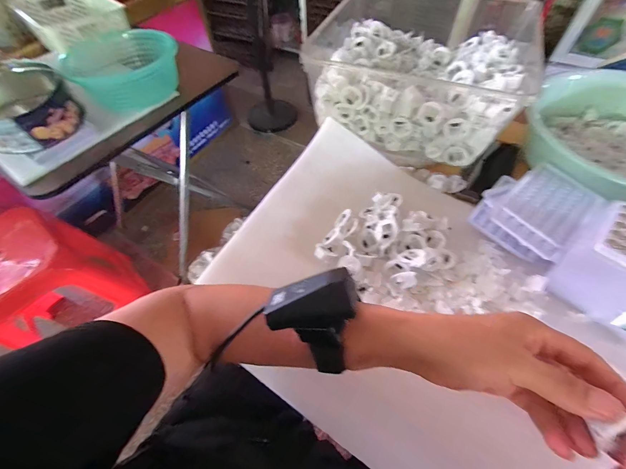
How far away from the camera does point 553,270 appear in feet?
1.150

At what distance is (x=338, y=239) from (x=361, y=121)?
0.640 ft

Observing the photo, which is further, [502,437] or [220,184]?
[220,184]

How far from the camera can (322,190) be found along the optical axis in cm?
47.8

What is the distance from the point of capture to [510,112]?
0.342 meters

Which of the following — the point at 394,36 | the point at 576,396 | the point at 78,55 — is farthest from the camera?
the point at 78,55

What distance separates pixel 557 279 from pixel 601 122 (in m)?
0.369

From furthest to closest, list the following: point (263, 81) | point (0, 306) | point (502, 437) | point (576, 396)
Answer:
point (263, 81)
point (0, 306)
point (502, 437)
point (576, 396)

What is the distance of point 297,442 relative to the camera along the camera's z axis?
39.9 centimetres

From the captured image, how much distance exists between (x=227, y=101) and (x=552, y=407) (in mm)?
1746

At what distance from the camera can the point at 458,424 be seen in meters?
0.304

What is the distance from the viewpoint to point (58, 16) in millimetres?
827

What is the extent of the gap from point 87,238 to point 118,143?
37.7 centimetres

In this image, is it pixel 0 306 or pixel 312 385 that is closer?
pixel 312 385

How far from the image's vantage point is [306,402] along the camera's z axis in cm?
32.5

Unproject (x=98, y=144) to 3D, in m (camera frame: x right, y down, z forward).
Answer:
(-0.469, -0.197, 0.605)

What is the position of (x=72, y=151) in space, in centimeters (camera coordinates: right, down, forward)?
(-49.4, -17.1, 57.0)

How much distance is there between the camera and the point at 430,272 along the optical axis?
1.200ft

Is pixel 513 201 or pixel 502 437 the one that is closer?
pixel 502 437

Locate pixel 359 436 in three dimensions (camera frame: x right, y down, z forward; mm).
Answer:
(54, 234, 320)

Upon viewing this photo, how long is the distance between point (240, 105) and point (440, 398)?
1.702m

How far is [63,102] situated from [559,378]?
851 mm

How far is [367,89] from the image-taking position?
1.310ft
